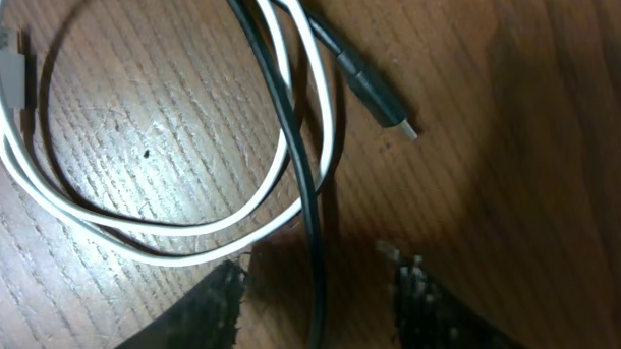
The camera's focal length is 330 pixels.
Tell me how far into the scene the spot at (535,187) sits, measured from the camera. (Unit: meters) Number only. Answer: 0.103
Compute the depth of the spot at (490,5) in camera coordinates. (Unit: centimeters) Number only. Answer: 9.7
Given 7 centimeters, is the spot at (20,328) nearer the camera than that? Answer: no
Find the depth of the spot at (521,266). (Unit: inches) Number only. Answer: 4.1
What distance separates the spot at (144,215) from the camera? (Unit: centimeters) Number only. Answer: 10.4
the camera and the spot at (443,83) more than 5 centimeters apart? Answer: yes
